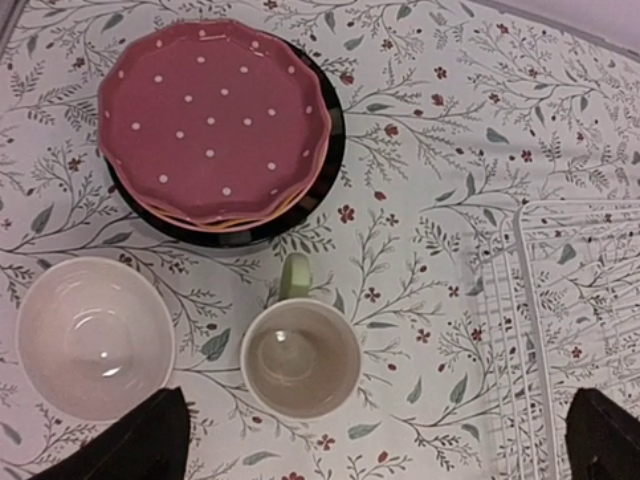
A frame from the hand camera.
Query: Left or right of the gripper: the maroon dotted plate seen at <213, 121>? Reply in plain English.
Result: Measured against the claw, the maroon dotted plate seen at <213, 121> lies left.
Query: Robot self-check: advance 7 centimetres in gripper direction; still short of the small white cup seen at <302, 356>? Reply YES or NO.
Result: YES
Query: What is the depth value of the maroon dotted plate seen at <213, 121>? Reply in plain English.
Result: From the look of it, the maroon dotted plate seen at <213, 121> is 35.6 centimetres from the camera.
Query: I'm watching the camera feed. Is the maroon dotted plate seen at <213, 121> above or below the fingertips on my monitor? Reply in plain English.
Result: In the image, the maroon dotted plate seen at <213, 121> is above the fingertips.
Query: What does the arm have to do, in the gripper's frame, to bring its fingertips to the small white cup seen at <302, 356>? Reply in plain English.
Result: The hand-frame displacement from the fingertips to the small white cup seen at <302, 356> is 5.4 centimetres to the left, 15.1 centimetres down and 16.4 centimetres forward.
